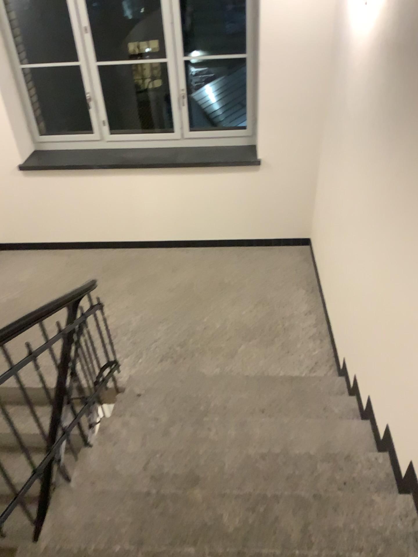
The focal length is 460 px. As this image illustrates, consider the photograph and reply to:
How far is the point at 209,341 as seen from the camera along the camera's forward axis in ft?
12.5

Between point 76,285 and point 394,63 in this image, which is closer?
point 394,63

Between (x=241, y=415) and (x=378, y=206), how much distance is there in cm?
142

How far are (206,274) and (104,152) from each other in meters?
1.60

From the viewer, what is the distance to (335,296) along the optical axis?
355 centimetres

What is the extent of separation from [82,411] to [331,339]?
1.94 m

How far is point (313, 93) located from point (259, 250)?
161 centimetres

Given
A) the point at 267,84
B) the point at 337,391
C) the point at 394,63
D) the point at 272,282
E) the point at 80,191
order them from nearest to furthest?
the point at 394,63, the point at 337,391, the point at 267,84, the point at 272,282, the point at 80,191

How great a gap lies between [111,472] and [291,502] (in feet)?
2.86

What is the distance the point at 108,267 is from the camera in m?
4.73

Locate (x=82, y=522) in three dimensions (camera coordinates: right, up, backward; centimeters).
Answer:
(-52, -103, -190)

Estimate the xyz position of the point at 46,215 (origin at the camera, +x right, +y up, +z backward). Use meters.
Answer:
(-1.73, 0.61, -4.90)

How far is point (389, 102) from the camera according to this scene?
7.40 ft

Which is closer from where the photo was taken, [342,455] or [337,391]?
[342,455]

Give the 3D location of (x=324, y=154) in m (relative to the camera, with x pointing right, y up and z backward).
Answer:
(1.01, 1.03, -4.00)

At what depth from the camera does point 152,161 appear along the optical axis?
179 inches

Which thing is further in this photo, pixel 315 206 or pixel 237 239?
pixel 237 239

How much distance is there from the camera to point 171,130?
456cm

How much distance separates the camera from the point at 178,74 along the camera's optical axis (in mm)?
4258

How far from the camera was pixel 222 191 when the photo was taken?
15.2 ft

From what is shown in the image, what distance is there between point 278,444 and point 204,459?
0.41 meters

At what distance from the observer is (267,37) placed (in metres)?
3.74

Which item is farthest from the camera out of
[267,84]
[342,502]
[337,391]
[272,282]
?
[272,282]
